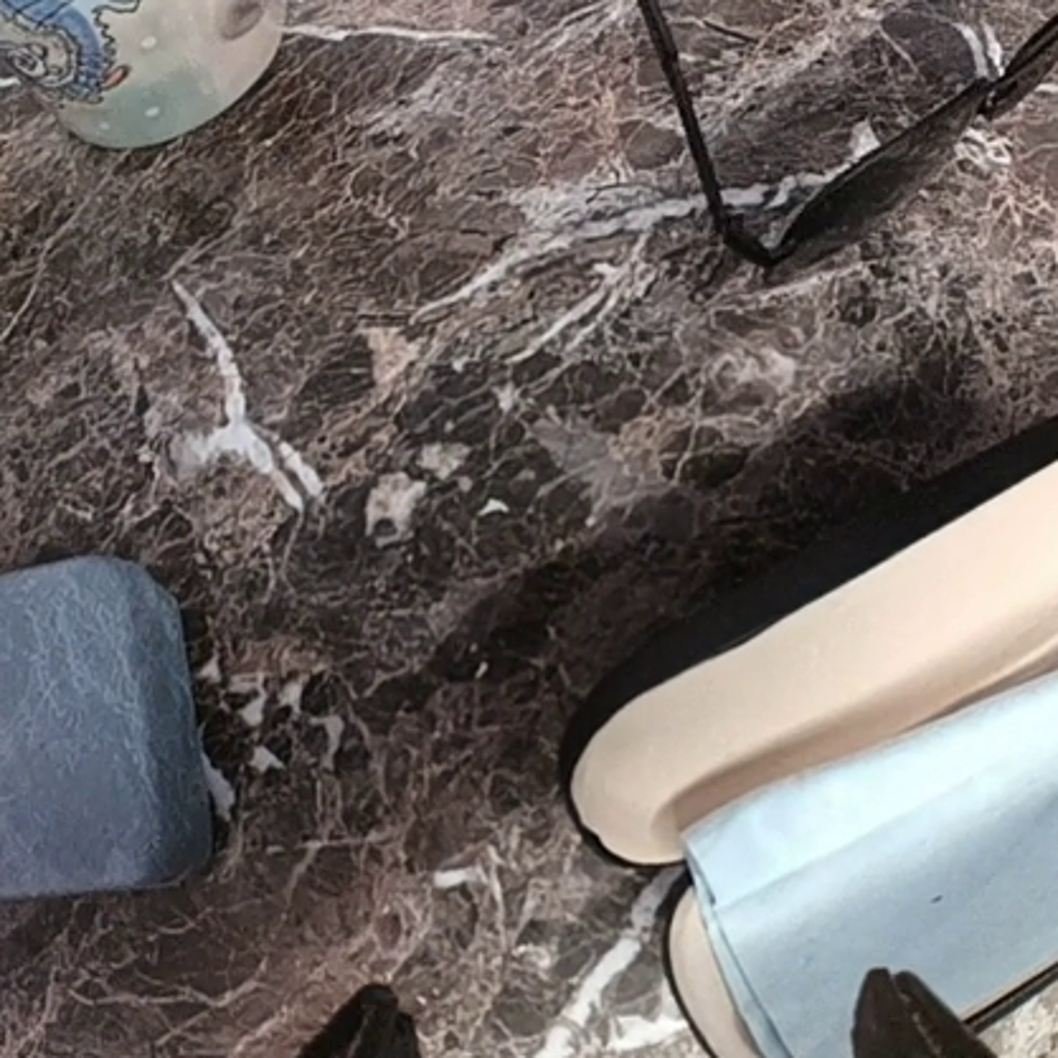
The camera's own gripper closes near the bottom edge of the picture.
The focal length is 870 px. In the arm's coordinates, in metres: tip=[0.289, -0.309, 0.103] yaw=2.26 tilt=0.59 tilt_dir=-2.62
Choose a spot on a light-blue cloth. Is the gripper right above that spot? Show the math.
Light-blue cloth: at (960, 851)
Spot straight below the gripper: (592, 879)
Error right in the picture: about 0.078 m
Error up in the picture: about 0.004 m
Picture right, in the arm's axes = (cos(yaw), sin(yaw)) = (cos(2.26), sin(2.26)) = (-0.636, 0.772)
Picture up, in the arm's axes = (-sin(yaw), cos(yaw)) = (-0.772, -0.636)
Move = error right * picture right + error up * picture up = 0.078 * (-0.636, 0.772) + 0.004 * (-0.772, -0.636) = (-0.053, 0.058) m
Target = tip + move = (0.289, -0.309) + (-0.053, 0.058) = (0.236, -0.251) m
Distance to move = sqrt((-0.053)^2 + 0.058^2) = 0.079 m
Lined up (within 0.02 m)? 0.079 >= 0.02, so no
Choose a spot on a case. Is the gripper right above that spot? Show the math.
Case: at (1005, 569)
Spot straight below the gripper: (592, 879)
Error right in the picture: about 0.084 m
Error up in the picture: about 0.063 m
Picture right, in the arm's axes = (cos(yaw), sin(yaw)) = (cos(2.26), sin(2.26)) = (-0.636, 0.772)
Picture up, in the arm's axes = (-sin(yaw), cos(yaw)) = (-0.772, -0.636)
Move = error right * picture right + error up * picture up = 0.084 * (-0.636, 0.772) + 0.063 * (-0.772, -0.636) = (-0.102, 0.025) m
Target = tip + move = (0.289, -0.309) + (-0.102, 0.025) = (0.187, -0.284) m
Distance to move = sqrt((-0.102)^2 + 0.025^2) = 0.105 m
Lined up (within 0.02 m)? 0.105 >= 0.02, so no
